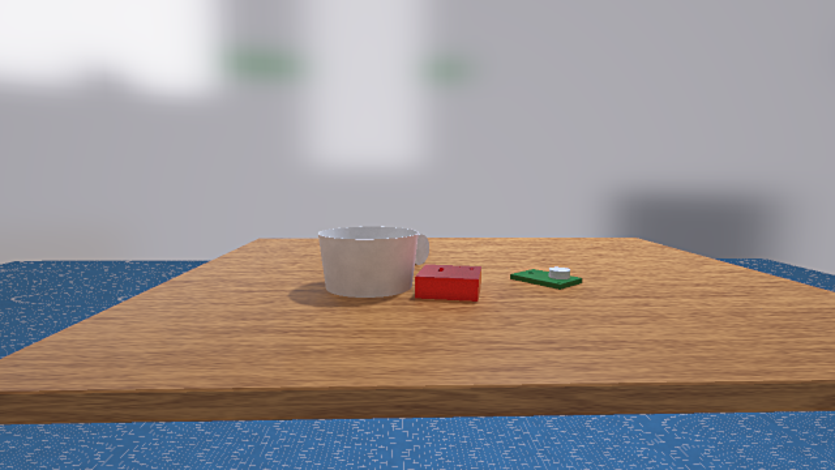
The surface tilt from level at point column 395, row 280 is 83°.
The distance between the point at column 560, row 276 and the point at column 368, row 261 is 13 inches.
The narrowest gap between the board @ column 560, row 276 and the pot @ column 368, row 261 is 7 inches.
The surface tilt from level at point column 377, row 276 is 83°.
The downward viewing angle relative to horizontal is 8°.
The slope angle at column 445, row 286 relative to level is 90°.
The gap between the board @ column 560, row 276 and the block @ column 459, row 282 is 3 inches.
